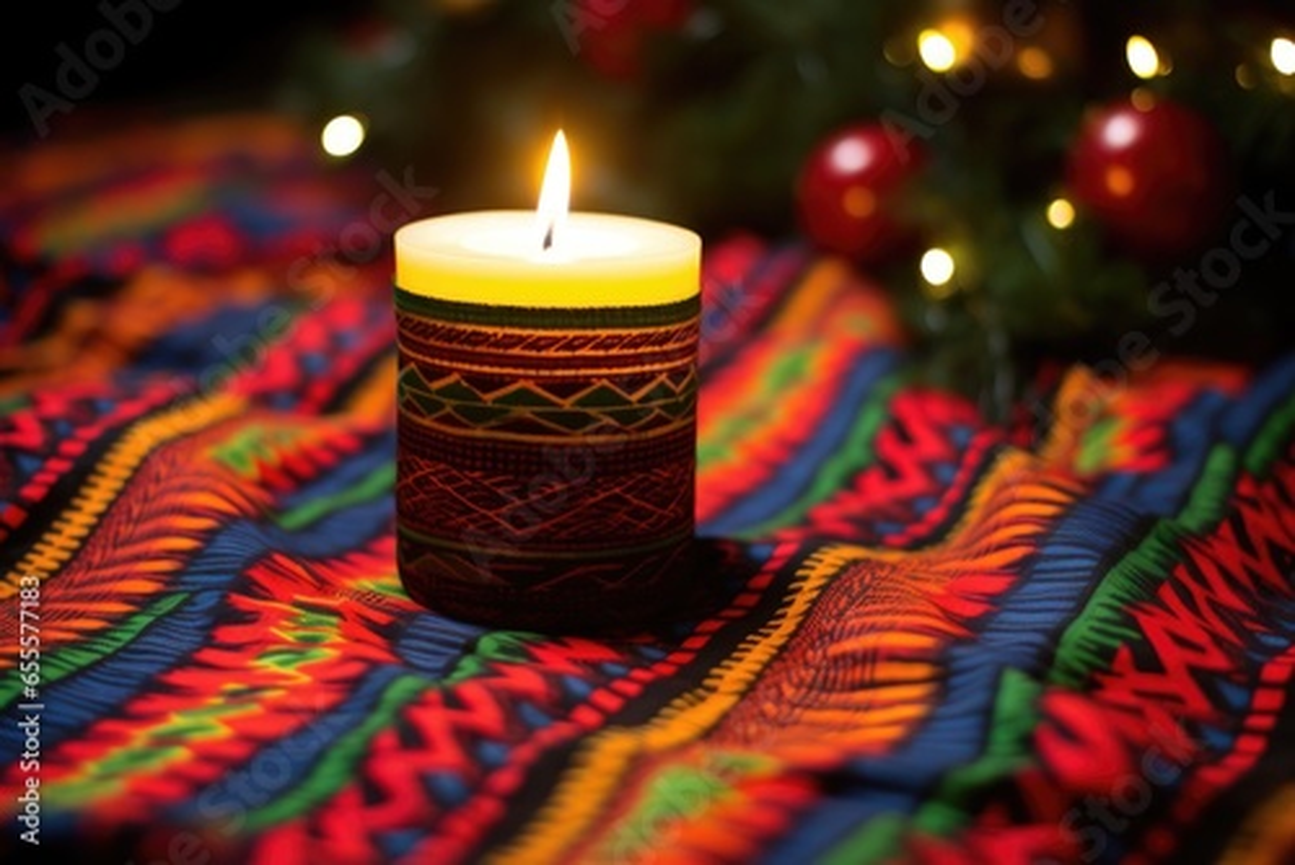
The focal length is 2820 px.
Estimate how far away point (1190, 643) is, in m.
0.738
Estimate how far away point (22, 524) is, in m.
0.807
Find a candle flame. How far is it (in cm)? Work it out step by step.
Location: (555, 195)
Edge pixels: (547, 249), (560, 130)
Size in pixels = sqrt((560 - 547)**2 + (249 - 130)**2) = 120 px
True size ~ 3.2 cm
Distance = focal length * true size / size in pixels = 2820 * 3.2 / 120 = 75.2 cm
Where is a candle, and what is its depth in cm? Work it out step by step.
Location: (547, 415)
Edge pixels: (547, 628), (558, 141)
Size in pixels = sqrt((558 - 547)**2 + (628 - 141)**2) = 487 px
True size ~ 12.7 cm
Distance = focal length * true size / size in pixels = 2820 * 12.7 / 487 = 73.5 cm
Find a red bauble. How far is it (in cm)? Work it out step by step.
Location: (1151, 174)
Edge pixels: (1081, 130), (1218, 221)
Size in pixels = sqrt((1218 - 1081)**2 + (221 - 130)**2) = 164 px
True size ~ 5.4 cm
Distance = focal length * true size / size in pixels = 2820 * 5.4 / 164 = 92.9 cm
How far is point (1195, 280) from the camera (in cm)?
94.4
